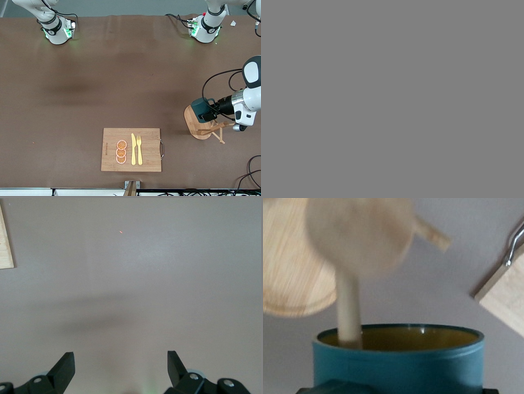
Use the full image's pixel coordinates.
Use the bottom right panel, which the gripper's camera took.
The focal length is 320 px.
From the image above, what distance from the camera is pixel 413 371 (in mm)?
110

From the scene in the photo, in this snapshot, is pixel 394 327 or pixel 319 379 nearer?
pixel 319 379

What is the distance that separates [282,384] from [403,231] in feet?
1.35

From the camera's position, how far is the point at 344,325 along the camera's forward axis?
130 mm

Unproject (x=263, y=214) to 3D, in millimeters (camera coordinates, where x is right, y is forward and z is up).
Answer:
(-129, 329, 82)

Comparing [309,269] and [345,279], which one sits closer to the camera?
[345,279]

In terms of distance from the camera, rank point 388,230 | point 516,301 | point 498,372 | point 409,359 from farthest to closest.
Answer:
point 498,372
point 516,301
point 409,359
point 388,230

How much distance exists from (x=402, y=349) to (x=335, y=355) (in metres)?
0.07

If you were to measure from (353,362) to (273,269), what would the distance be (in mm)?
274

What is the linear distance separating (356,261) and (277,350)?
371mm

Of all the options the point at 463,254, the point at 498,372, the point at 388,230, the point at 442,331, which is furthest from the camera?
the point at 498,372

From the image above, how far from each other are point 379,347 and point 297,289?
0.729ft

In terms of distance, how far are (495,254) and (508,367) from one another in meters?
0.20

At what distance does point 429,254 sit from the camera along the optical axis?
1.295ft

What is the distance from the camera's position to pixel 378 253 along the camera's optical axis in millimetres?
74

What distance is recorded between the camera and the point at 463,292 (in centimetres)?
42.9

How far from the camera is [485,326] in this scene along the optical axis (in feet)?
1.52

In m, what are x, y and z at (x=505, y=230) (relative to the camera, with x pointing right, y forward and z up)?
(0.143, 0.401, 0.084)

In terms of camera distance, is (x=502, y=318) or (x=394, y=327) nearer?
(x=394, y=327)

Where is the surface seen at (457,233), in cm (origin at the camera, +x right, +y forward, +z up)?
(7.8, 39.0, 7.7)

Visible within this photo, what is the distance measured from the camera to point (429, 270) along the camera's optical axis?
1.329ft

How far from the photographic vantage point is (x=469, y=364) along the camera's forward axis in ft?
0.40

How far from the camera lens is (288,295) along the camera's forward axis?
0.37 m
